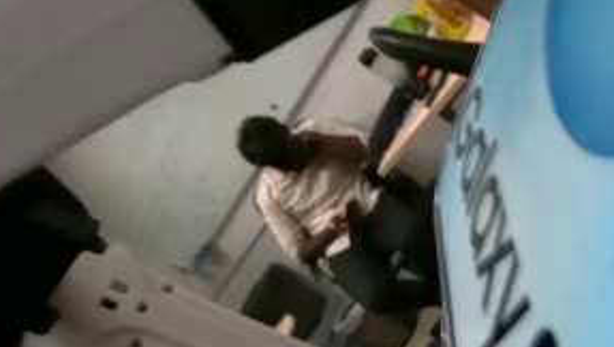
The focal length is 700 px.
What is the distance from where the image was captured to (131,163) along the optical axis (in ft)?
10.499

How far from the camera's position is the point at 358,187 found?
8.235 ft

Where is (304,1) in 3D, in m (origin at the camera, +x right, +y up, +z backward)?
(0.000, 0.046, -0.192)

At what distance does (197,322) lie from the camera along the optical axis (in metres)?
0.332

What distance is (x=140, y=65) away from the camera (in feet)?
0.742

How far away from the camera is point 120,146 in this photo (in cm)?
317.8

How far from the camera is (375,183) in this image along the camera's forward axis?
8.159 feet

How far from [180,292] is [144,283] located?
0.017m

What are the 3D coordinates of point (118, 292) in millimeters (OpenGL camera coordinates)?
(-82, -54, -331)

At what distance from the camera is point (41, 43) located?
9.07 inches

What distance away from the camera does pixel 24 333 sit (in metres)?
0.317

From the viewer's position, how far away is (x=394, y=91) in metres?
2.402

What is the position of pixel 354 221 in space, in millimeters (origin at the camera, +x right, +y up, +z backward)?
(171, -169, -2436)

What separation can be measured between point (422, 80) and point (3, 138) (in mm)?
2021

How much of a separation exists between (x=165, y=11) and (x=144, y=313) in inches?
6.39
